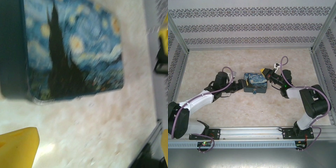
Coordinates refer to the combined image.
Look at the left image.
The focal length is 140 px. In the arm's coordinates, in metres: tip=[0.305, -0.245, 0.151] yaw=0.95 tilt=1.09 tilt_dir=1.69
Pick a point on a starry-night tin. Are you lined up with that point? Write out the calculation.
Starry-night tin: at (73, 48)
Spot straight below the gripper: (12, 122)
Gap right in the image ≈ 0.023 m
Gap up in the image ≈ 0.087 m
Image right, in the arm's axes = (cos(yaw), sin(yaw)) = (cos(0.95), sin(0.95)) = (0.582, 0.813)
Image up, in the arm's axes = (-sin(yaw), cos(yaw)) = (-0.813, 0.582)
Move = gap right × image right + gap up × image up = 0.023 × (0.582, 0.813) + 0.087 × (-0.813, 0.582) = (-0.057, 0.069) m
New position = tip + move = (0.305, -0.245) + (-0.057, 0.069) = (0.248, -0.176) m
Distance to move = √((-0.057)² + 0.069²) = 0.089 m
Lined up (within 0.02 m)? 0.089 ≥ 0.02, so no
